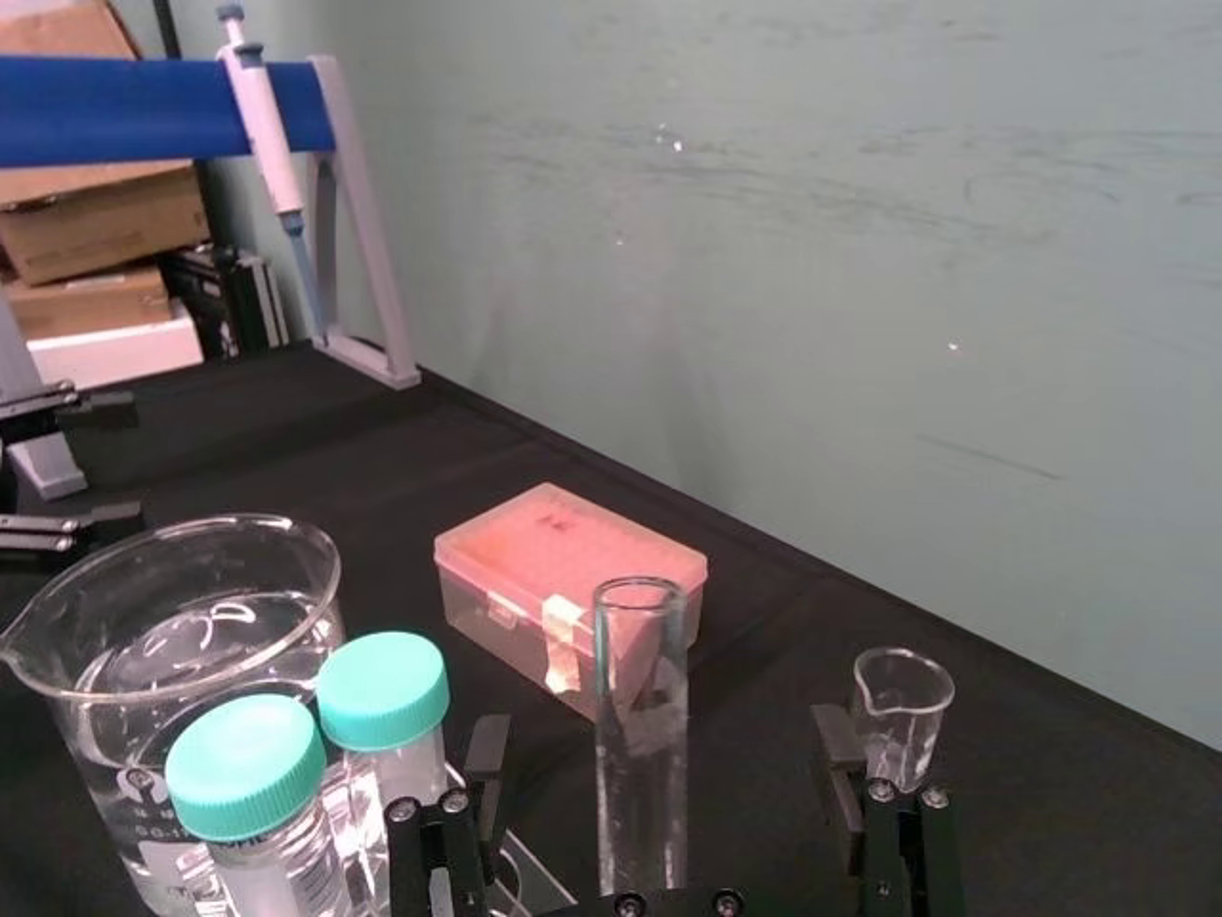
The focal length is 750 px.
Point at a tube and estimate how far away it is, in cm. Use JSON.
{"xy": [640, 726], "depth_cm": 14.5}
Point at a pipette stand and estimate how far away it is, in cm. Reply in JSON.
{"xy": [287, 115], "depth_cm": 60.5}
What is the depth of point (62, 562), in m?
0.313
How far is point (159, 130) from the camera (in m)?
0.541
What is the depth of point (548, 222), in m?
0.961
